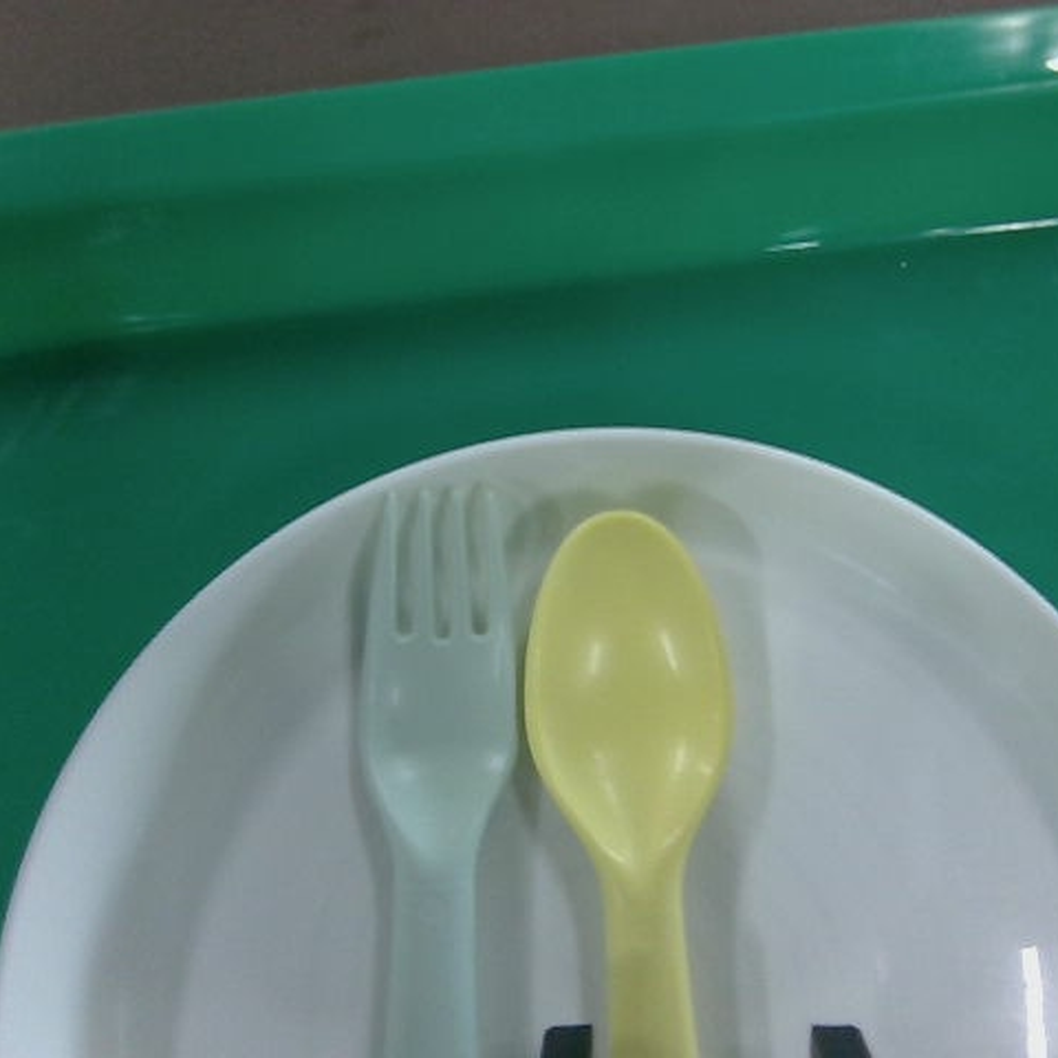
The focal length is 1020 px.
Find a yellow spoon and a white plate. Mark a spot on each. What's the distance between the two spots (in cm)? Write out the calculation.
Yellow spoon: at (627, 671), depth: about 16.1 cm
White plate: at (951, 858), depth: about 16.7 cm
Offset in the image plane: about 6.1 cm
Depth offset = 16.7 - 16.1 = 0.6 cm
Distance = sqrt(offset in the image plane^2 + depth offset^2) = sqrt(6.1^2 + 0.6^2) = 6.1 cm
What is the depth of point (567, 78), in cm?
15.2
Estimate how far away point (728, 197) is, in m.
0.167
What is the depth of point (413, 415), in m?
0.178
